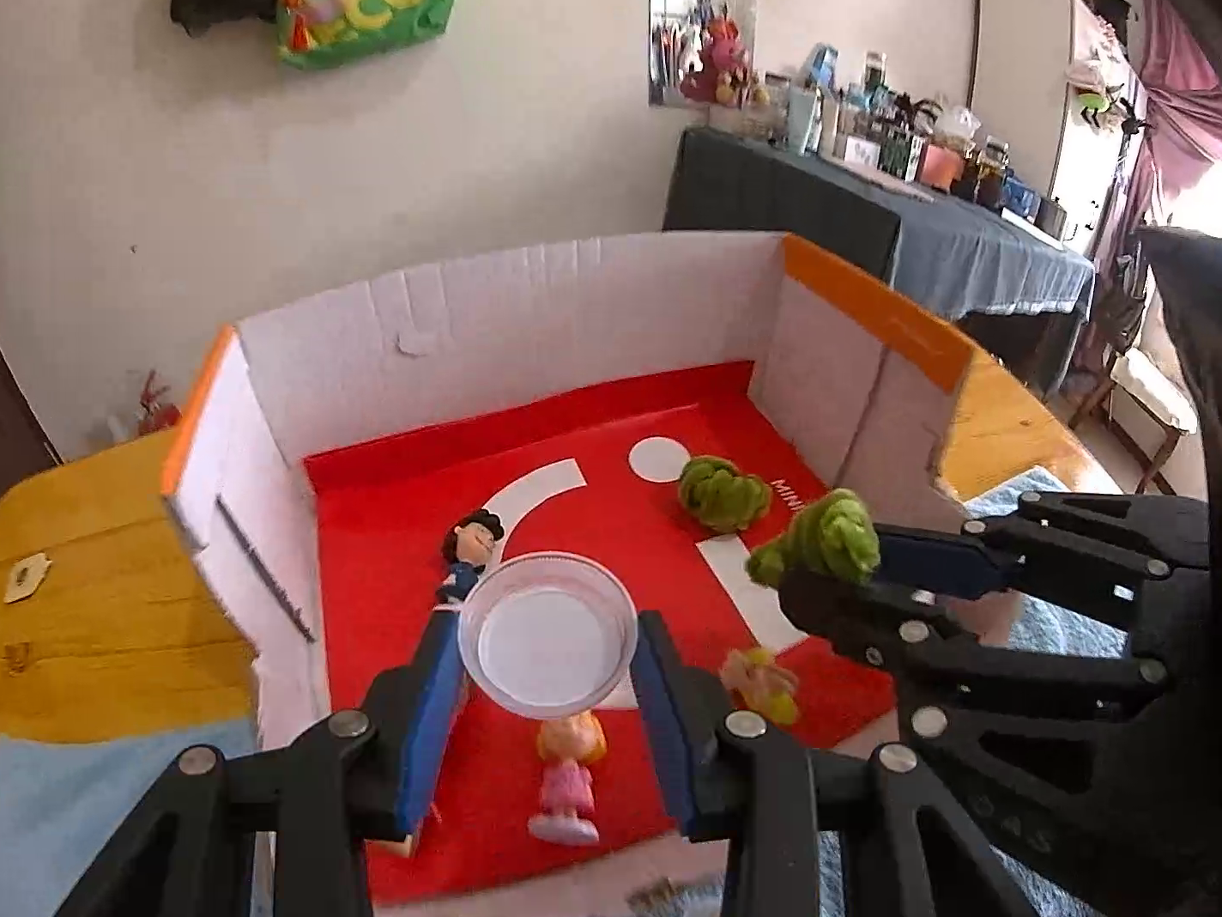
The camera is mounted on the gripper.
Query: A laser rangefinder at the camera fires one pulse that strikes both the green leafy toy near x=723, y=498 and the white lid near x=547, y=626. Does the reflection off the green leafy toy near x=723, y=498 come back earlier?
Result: no
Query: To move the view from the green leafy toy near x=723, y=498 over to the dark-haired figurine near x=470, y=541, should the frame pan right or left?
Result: left
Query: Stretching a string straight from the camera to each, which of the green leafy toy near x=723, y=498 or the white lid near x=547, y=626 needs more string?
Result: the green leafy toy
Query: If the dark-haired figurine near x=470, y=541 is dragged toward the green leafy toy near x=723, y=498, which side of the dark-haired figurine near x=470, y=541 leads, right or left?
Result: right
